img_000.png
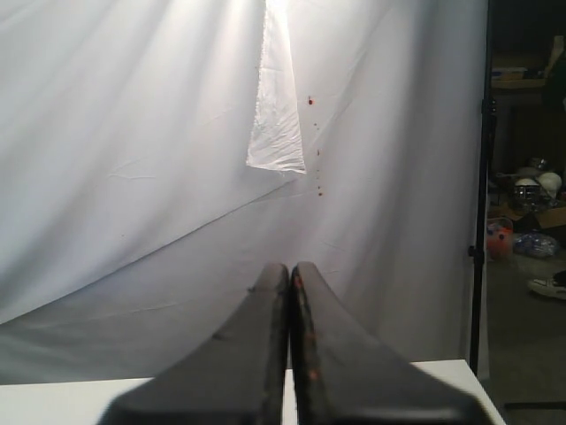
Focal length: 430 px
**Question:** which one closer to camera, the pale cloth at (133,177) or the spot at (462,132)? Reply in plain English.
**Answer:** The pale cloth at (133,177) sits closer.

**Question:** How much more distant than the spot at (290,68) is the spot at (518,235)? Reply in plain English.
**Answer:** By about 2.78m.

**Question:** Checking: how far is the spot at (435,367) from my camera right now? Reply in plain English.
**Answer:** Somewhere near 0.75m.

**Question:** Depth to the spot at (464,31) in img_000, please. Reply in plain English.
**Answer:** Roughly 1.33m.

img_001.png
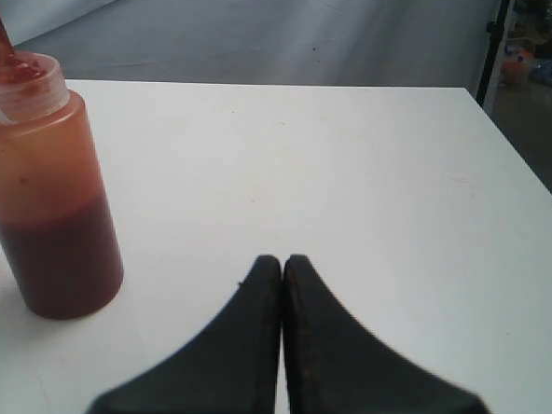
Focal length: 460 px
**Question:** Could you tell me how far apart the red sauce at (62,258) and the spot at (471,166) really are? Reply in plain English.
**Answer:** ~0.45m

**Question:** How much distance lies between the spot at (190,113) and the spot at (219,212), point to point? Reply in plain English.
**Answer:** It comes to 0.22m.

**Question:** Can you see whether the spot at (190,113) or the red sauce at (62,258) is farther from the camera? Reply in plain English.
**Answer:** The spot at (190,113) is the farther one.

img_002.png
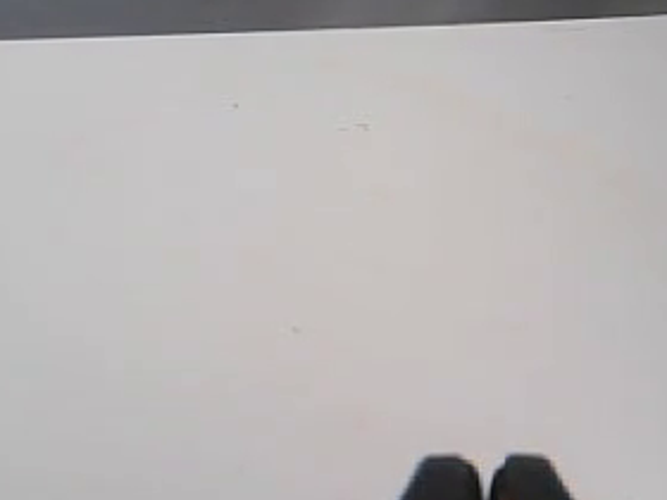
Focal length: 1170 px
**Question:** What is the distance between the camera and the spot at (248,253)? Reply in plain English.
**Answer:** Close to 0.53m.

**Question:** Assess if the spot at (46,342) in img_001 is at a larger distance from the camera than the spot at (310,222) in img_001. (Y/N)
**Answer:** N.

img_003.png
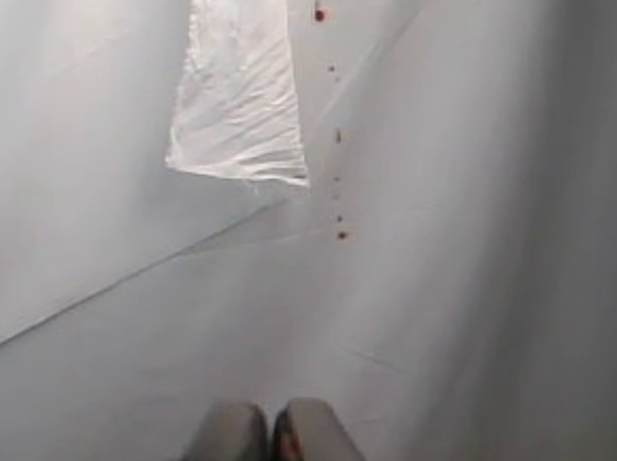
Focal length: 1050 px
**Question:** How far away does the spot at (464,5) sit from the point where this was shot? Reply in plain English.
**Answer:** It's 1.35m away.

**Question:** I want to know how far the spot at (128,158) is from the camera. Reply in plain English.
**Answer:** About 1.25m from the camera.

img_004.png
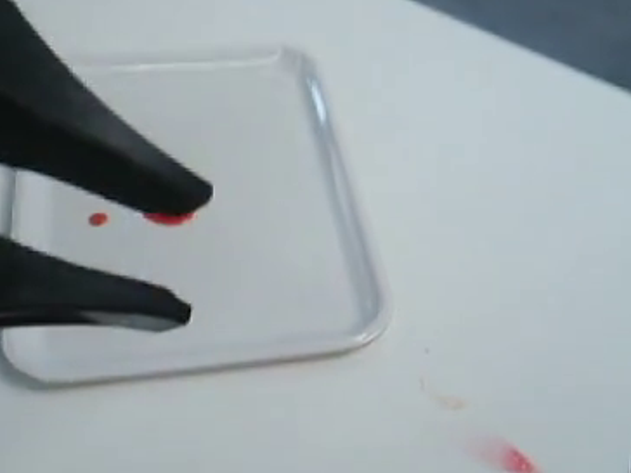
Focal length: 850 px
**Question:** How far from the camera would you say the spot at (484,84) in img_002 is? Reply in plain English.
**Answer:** I'd say 0.66m.

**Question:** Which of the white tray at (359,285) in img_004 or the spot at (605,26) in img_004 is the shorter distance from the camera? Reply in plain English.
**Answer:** The white tray at (359,285) in img_004.

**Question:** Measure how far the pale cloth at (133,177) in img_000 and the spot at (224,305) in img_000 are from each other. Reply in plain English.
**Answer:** About 0.46m, straight-line.

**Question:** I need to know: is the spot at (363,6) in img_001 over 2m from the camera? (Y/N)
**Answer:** N.

